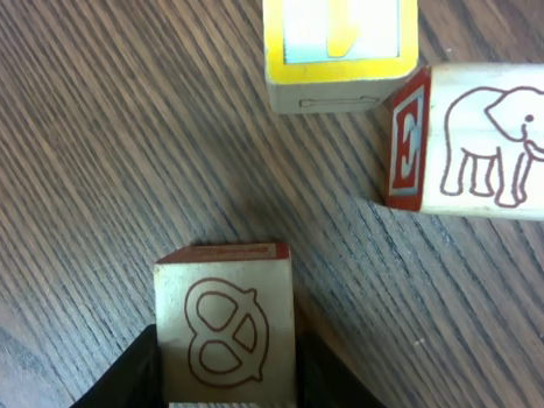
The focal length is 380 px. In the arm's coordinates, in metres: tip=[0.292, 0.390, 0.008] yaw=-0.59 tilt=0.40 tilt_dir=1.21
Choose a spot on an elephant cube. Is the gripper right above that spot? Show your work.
Elephant cube: pixel (494, 147)
Going straight down, the gripper lands at: (240, 347)
Gap right in the picture ≈ 0.050 m
Gap up in the picture ≈ 0.046 m
Picture right, in the arm's axes = (cos(yaw), sin(yaw)) = (cos(-0.59), sin(-0.59)) = (0.831, -0.556)
Picture up, in the arm's axes = (-sin(yaw), cos(yaw)) = (0.556, 0.831)
Move = gap right · picture right + gap up · picture up = 0.050 · (0.831, -0.556) + 0.046 · (0.556, 0.831) = (0.067, 0.010) m
Goal = tip + move = (0.292, 0.390) + (0.067, 0.010) = (0.359, 0.400) m
Length of the move = √(0.067² + 0.010²) = 0.068 m
Lined up (within 0.02 m)? 0.068 ≥ 0.02, so no
